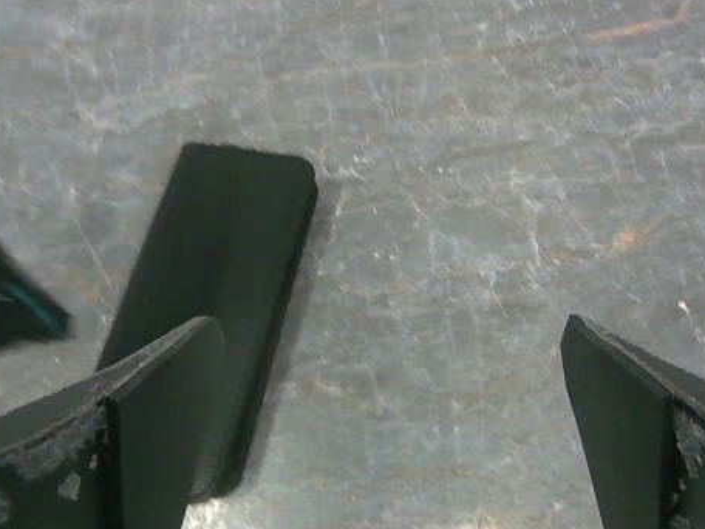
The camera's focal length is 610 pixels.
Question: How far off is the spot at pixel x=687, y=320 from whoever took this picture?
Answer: ~0.373 m

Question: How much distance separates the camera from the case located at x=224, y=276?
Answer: ~0.396 m

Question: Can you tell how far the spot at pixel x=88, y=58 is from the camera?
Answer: ~0.487 m

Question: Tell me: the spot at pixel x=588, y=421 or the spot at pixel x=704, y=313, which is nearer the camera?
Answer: the spot at pixel x=588, y=421

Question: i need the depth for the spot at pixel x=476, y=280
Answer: ~0.396 m

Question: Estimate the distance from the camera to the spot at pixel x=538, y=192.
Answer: ~0.412 m

